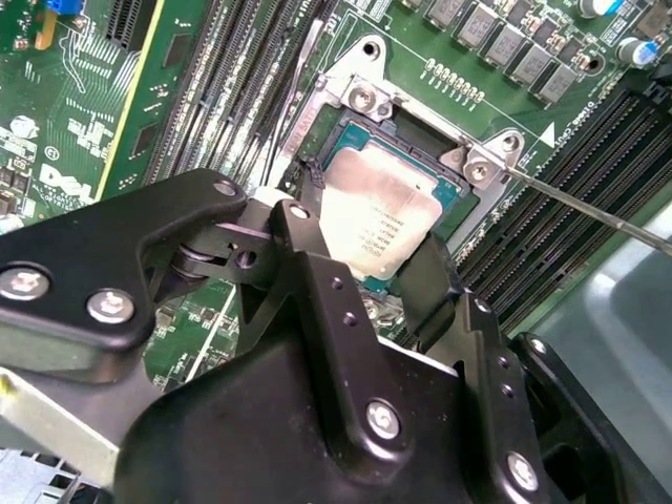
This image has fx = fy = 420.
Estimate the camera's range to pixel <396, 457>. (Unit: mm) Around 61 millimetres.
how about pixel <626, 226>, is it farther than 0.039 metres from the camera yes
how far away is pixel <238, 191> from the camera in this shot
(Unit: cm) 11.0 centimetres or so.
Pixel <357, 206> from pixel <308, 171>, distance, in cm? Roughly 2.2 centimetres in a straight line.
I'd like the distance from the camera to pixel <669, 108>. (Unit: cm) Its depth is about 12.6 centimetres.
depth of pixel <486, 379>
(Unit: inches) 3.4 inches.
